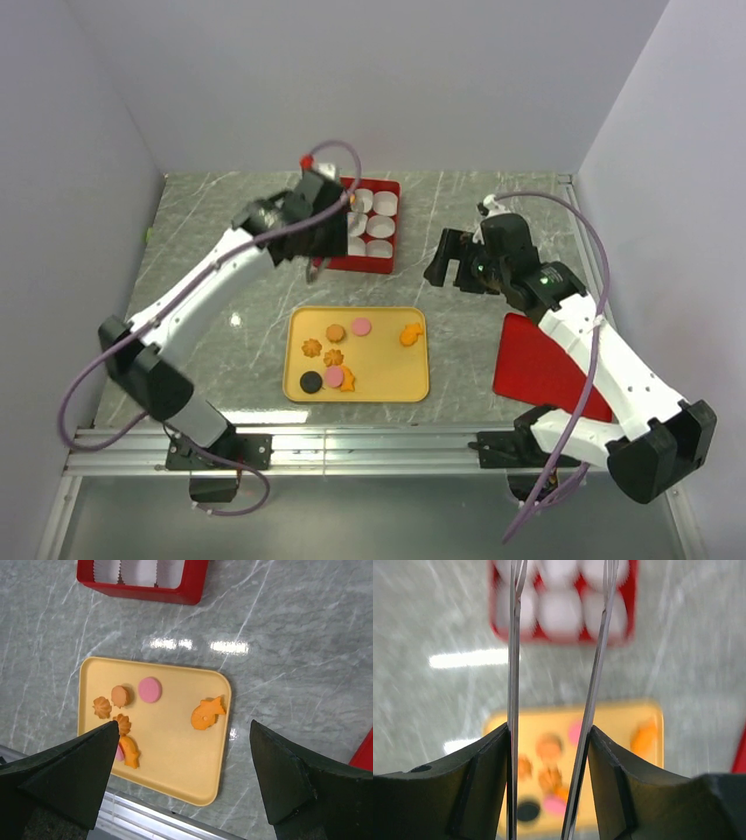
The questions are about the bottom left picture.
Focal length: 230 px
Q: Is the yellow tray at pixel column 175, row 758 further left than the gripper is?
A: yes
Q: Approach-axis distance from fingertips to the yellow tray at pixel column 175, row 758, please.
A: About 92 millimetres along the axis.
